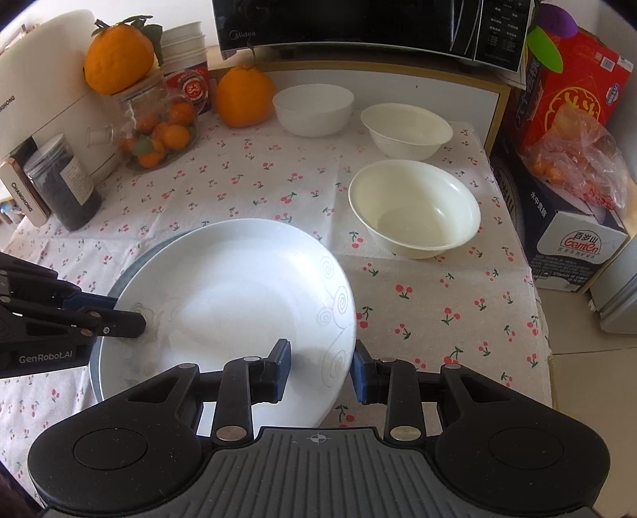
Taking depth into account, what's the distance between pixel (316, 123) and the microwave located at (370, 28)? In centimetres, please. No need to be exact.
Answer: Around 17 centimetres.
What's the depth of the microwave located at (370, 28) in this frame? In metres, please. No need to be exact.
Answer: Approximately 0.30 metres.
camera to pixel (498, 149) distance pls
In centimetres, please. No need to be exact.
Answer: Depth: 61 centimetres.
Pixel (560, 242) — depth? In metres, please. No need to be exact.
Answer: I'd estimate 0.45 metres.
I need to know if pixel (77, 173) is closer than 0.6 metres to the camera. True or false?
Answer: True.
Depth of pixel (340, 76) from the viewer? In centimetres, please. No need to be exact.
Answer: Looks like 40 centimetres.
